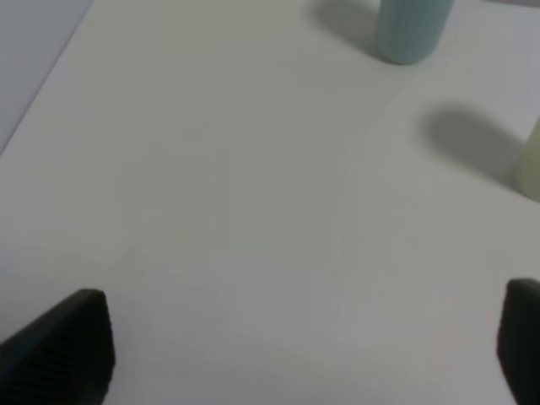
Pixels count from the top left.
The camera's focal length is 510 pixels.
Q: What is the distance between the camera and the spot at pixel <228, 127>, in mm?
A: The depth is 422 mm.
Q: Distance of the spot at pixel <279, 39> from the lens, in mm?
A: Depth: 500 mm.
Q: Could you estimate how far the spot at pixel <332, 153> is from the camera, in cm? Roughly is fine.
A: That's 41 cm.
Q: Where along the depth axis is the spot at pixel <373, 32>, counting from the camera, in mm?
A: About 503 mm from the camera.
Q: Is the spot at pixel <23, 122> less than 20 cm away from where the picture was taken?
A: No.
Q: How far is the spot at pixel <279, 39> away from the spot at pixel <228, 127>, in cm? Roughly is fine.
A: Around 13 cm, point to point.
